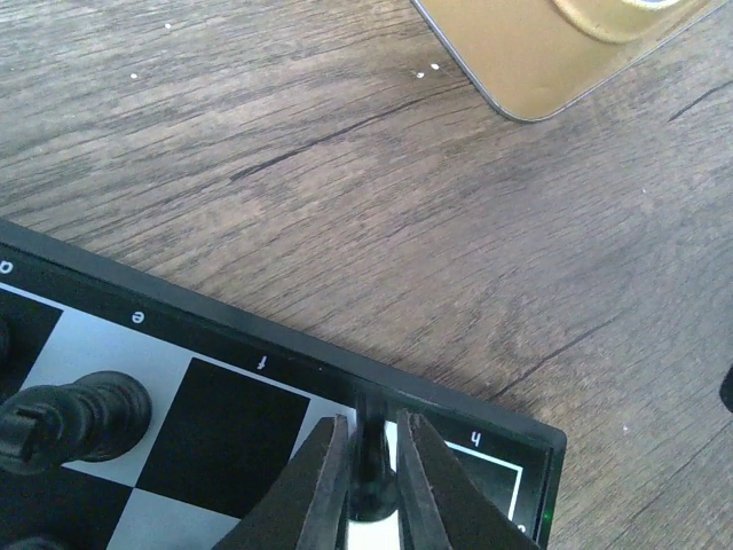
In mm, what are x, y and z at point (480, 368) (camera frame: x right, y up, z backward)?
(36, -30, -149)

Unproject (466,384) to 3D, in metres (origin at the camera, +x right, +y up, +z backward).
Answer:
(0.031, -0.035, -0.147)

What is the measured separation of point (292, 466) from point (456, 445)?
6.7 cm

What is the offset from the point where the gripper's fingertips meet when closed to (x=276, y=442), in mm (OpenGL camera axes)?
(-24, -6, -17)

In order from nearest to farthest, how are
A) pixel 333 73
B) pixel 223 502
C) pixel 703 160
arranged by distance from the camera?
pixel 223 502 → pixel 333 73 → pixel 703 160

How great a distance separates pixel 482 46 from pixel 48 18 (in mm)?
143

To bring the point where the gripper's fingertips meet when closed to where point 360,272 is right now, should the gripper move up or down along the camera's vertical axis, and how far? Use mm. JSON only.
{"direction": "up", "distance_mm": 37}

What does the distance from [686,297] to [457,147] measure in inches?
4.39

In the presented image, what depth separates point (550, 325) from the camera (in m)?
0.160

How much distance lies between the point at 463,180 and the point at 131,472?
135 mm

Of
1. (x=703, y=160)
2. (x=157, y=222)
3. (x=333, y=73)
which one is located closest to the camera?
(x=157, y=222)

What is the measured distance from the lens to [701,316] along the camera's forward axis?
0.179 meters

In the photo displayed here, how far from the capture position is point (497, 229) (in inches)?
6.43

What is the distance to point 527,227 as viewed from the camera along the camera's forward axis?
167mm

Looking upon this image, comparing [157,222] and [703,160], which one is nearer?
[157,222]

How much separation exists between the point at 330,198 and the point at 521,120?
8.6 cm

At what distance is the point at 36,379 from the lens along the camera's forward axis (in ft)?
0.334

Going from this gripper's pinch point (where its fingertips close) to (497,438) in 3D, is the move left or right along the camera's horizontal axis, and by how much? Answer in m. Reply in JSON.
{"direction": "right", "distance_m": 0.036}

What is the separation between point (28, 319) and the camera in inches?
4.09

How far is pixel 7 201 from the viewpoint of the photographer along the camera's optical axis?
0.124m

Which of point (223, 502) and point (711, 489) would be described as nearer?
point (223, 502)

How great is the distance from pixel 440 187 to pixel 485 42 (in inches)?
2.17

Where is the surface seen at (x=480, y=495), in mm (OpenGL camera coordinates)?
(15, -30, -61)

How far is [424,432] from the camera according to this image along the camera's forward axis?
82 mm

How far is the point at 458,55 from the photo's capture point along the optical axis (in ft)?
0.571

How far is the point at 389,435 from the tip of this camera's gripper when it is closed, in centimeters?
2.5

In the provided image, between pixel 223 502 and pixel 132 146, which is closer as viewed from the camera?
pixel 223 502
